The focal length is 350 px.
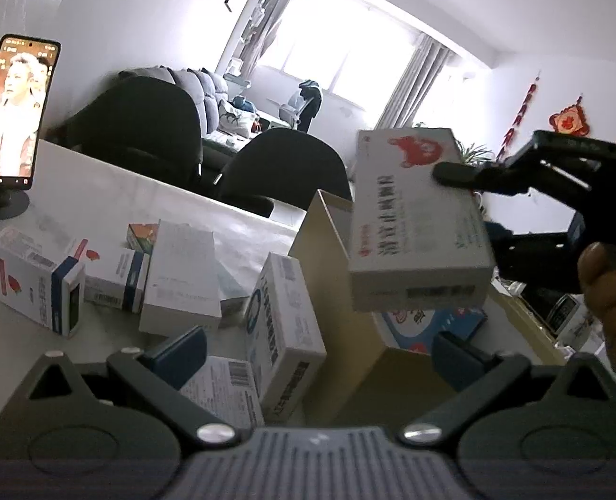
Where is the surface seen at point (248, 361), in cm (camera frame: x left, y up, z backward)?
(5.3, -9.8, -29.9)

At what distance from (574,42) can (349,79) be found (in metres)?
2.979

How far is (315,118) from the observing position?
460.7 centimetres

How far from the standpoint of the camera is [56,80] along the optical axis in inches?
28.03

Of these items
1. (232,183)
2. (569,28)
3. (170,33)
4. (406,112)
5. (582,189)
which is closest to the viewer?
(582,189)

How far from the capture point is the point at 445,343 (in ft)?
0.369

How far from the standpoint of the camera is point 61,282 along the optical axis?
20.1cm

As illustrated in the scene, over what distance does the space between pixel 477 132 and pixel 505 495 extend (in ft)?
13.876

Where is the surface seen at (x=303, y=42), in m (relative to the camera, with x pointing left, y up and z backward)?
(0.081, 2.729, -4.072)

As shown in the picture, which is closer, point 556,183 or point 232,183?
point 556,183

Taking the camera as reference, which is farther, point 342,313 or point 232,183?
point 232,183

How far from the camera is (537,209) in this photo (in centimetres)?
251.3

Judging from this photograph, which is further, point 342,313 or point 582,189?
point 342,313

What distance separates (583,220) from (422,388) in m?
0.163

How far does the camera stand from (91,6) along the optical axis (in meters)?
0.681

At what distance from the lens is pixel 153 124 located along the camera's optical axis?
3.337 feet

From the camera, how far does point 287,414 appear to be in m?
0.250

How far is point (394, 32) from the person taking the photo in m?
4.116

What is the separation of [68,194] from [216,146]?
2.976 feet

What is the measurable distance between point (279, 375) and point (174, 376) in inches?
5.26

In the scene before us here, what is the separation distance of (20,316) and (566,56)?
3.942 m

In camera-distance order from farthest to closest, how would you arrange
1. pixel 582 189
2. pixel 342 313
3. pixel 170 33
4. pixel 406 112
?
pixel 406 112 → pixel 170 33 → pixel 342 313 → pixel 582 189

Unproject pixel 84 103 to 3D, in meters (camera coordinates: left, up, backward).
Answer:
(0.770, 0.499, -0.956)
